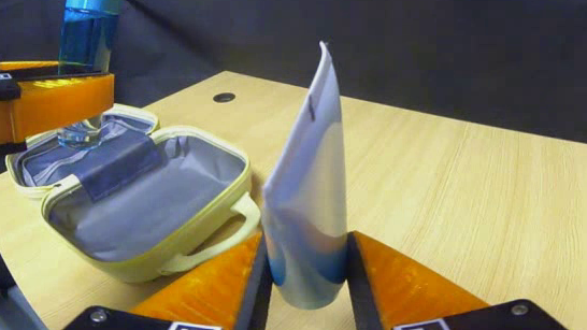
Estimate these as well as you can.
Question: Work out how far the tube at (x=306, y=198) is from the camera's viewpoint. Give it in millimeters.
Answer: 106 millimeters

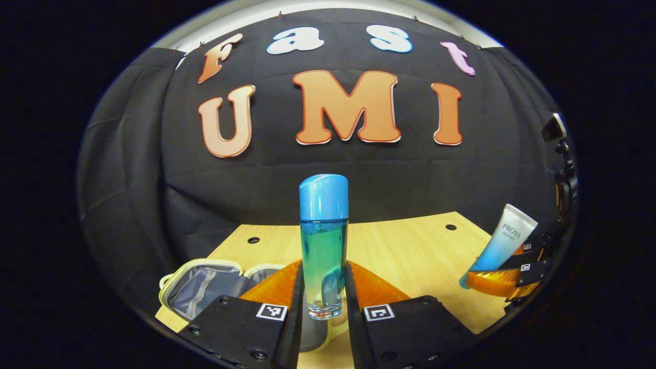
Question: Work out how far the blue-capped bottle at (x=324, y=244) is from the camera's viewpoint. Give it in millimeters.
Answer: 110 millimeters

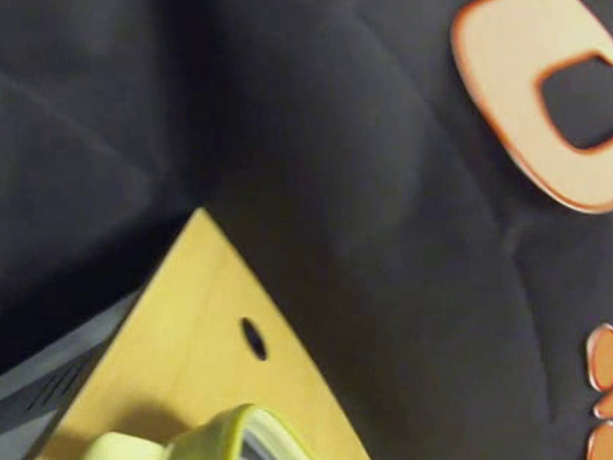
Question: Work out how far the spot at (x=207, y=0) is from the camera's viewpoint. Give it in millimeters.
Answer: 478 millimeters

